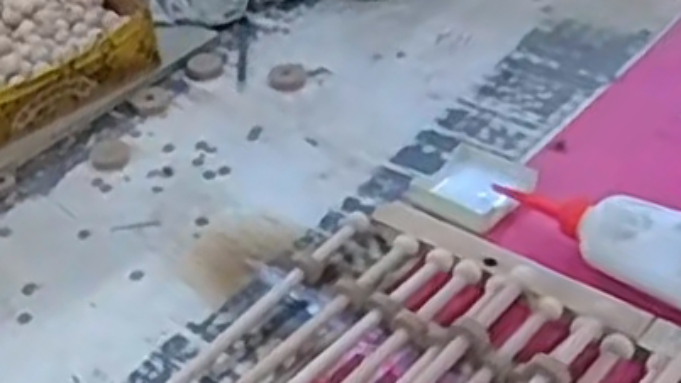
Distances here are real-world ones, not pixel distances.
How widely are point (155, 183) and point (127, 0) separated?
249 millimetres

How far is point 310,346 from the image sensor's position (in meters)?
0.711

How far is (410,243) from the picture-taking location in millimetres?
768

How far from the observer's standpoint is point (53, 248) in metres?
0.804

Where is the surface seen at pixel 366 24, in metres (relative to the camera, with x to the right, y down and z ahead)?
(0.024, -0.165, 1.046)

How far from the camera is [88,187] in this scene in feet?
2.850

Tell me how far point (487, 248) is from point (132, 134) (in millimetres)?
345

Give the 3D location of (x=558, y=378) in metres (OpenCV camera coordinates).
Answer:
(0.126, 0.111, 0.632)

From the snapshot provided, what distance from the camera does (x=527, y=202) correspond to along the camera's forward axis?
2.610ft

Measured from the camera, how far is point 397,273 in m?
0.754

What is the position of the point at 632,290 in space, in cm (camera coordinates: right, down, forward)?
(19.2, 6.7, 72.7)

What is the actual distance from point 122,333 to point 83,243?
116mm

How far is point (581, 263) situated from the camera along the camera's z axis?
75.7 centimetres

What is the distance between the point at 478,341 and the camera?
2.171 feet

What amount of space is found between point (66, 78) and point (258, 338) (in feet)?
1.061

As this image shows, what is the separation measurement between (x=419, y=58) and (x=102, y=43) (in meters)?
0.298

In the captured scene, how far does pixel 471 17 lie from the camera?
104.6 cm

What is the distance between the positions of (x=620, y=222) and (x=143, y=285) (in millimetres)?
340
